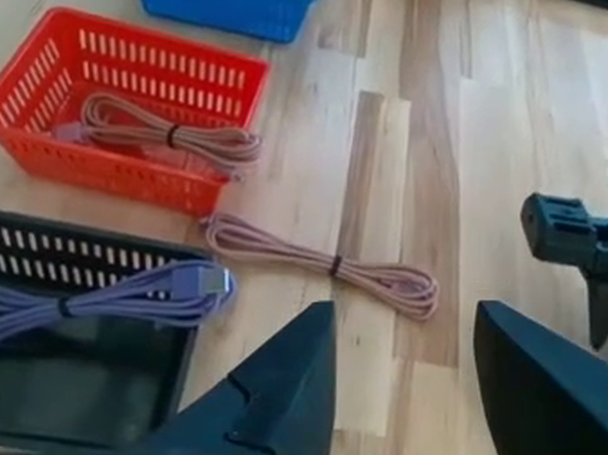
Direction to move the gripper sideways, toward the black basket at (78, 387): left.
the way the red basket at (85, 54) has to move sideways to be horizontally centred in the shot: right.
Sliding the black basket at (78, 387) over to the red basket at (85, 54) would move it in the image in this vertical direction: up.
